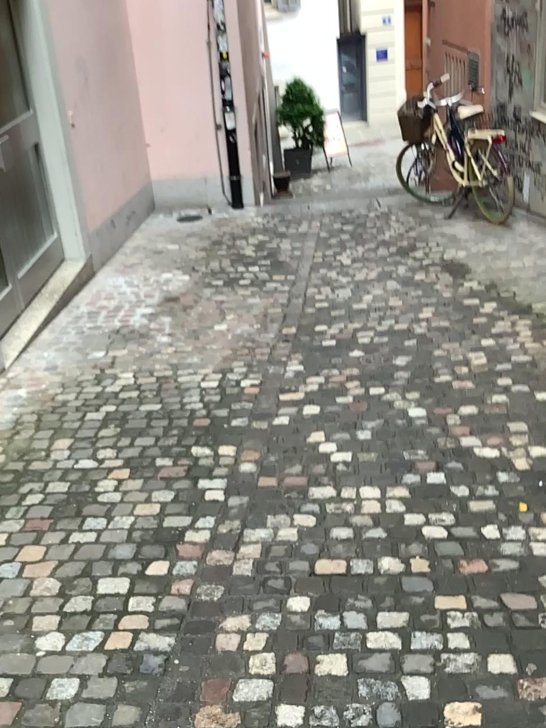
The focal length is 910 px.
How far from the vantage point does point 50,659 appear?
8.10ft

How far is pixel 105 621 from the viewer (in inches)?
104

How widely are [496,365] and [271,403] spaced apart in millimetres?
1134

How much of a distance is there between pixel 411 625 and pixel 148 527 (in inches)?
41.6

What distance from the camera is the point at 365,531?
3089mm

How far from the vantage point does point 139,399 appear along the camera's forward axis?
4.41m

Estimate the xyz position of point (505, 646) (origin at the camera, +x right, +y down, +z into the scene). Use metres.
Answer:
(0.62, 0.75, 2.44)

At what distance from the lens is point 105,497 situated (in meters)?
3.43

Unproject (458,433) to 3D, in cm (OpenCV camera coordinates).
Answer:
(77, 29, 378)

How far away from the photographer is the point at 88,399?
445 centimetres

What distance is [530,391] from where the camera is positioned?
412cm

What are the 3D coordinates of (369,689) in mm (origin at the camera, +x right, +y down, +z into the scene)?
(242, 817, 2302)

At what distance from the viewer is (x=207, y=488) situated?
11.4 ft

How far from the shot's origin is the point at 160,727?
2212mm
